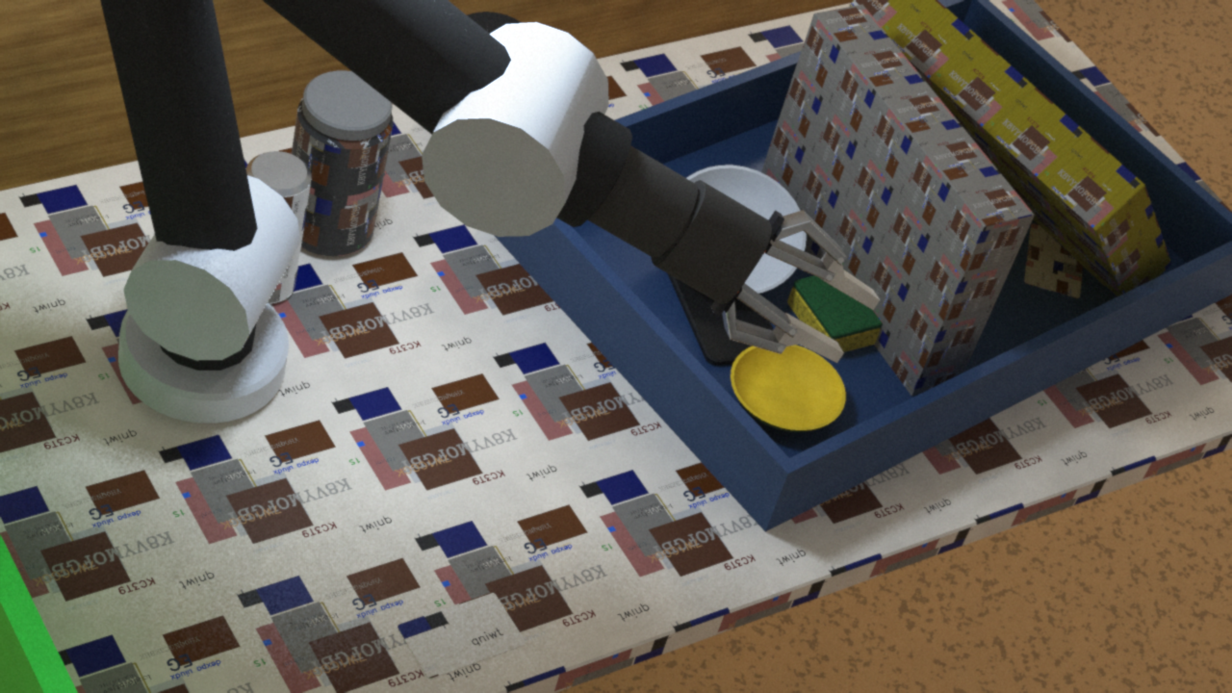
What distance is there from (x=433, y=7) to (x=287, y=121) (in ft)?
2.583

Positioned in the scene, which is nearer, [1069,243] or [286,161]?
[286,161]

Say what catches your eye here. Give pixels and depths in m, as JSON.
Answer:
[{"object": "card", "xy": [1051, 265], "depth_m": 2.298}, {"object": "jar", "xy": [342, 160], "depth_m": 2.031}]

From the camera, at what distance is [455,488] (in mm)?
1969

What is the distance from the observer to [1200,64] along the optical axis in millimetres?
3883

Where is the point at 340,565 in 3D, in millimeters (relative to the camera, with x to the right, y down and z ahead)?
(-214, 170, 1893)

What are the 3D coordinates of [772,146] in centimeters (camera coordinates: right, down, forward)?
(14.4, -18.4, 225.4)

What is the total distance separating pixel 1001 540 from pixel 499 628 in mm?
1344

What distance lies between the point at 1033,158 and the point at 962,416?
0.789 ft

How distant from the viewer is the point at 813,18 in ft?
7.043

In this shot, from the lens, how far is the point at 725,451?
201.0 centimetres

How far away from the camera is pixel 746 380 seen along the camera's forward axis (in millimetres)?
2104

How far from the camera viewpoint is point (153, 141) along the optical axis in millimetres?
1796

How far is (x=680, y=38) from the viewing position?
8.689 feet

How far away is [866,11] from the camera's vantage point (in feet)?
7.091

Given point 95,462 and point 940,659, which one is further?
point 940,659

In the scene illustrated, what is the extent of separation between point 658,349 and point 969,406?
0.281 meters

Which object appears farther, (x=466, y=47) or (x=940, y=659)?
(x=940, y=659)
